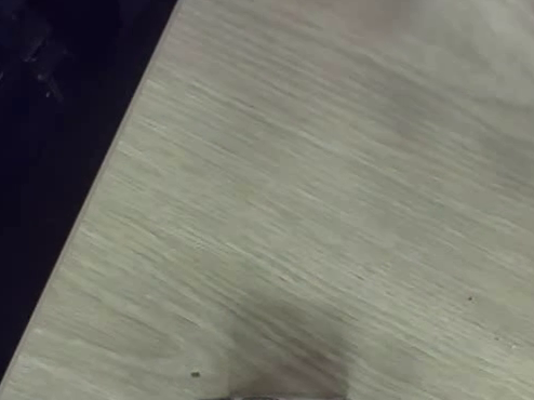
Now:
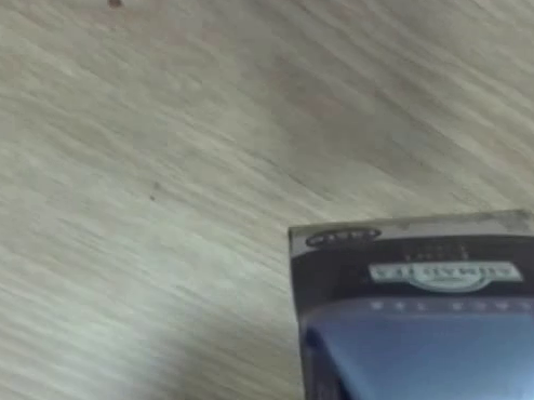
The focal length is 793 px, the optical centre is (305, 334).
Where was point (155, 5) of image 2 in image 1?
[221, 374]
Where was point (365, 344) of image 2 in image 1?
moved
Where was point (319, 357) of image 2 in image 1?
moved
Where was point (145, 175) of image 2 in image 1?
out of view
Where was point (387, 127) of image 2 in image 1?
out of view
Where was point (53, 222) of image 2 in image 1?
out of view
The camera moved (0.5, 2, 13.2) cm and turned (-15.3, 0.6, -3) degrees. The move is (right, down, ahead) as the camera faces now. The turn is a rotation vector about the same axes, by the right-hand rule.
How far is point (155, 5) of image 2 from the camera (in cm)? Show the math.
Match in image 1: (221, 374)
Lens distortion: small
Without the rotation = (221, 374) rotated by (15.3, -0.6, 3) degrees = (214, 155)
Disparity in y = 155 - 5 = 150 px
Pixels from centre = 155 - 334 = -179 px
Depth = (focal length * move down - pixels from centre * move ahead) / disparity = (793 * 2 - (-179) * 13.2) / 150 = (1586 - (-2362.8)) / 150 = 3948.8 / 150 = 26.3 cm
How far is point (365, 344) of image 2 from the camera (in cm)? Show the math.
Match in image 1: it moved, so can't triangulate
Depth by eye ≈ 13.8 cm
